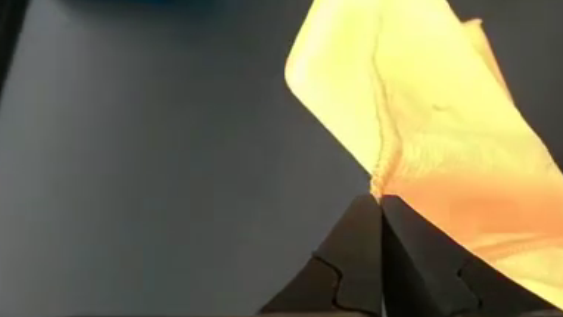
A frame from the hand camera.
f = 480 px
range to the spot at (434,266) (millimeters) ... 70
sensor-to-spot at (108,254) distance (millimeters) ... 425
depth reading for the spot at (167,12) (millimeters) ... 429
